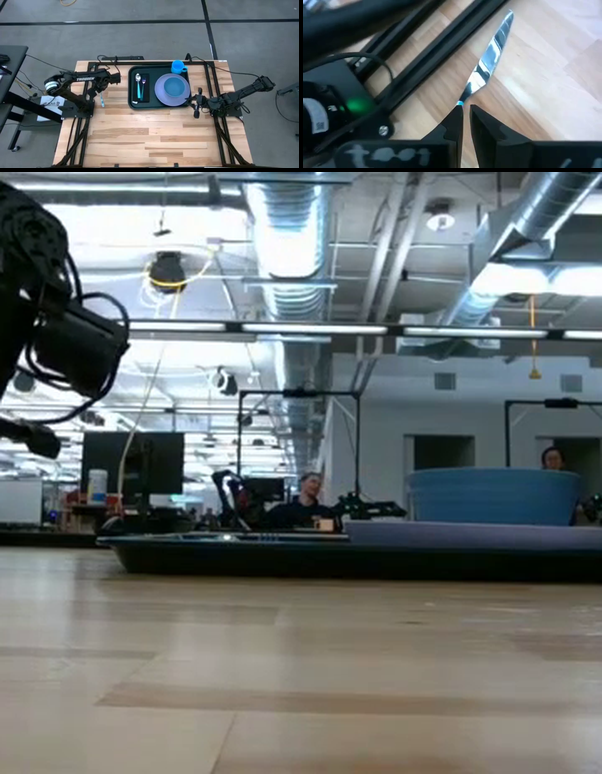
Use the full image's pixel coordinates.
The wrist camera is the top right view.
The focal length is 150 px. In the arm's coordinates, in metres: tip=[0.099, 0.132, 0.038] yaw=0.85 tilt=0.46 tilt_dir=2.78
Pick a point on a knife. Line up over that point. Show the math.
Knife: at (490, 55)
Going straight down, the gripper lands at: (472, 107)
Error right in the image: about 0.020 m
Error up in the image: about 0.056 m
Image right, in the arm's axes = (cos(yaw), sin(yaw)) = (cos(0.85), sin(0.85)) = (0.660, 0.751)
Image up, in the arm's axes = (-sin(yaw), cos(yaw)) = (-0.751, 0.660)
Move = error right * image right + error up * image up = 0.020 * (0.660, 0.751) + 0.056 * (-0.751, 0.660) = (-0.029, 0.052) m
New position = tip + move = (0.099, 0.132) + (-0.029, 0.052) = (0.070, 0.184) m
Length of the move = sqrt((-0.029)^2 + 0.052^2) = 0.060 m
Lined up to begin with (within 0.02 m)? 0.060 >= 0.02, so no
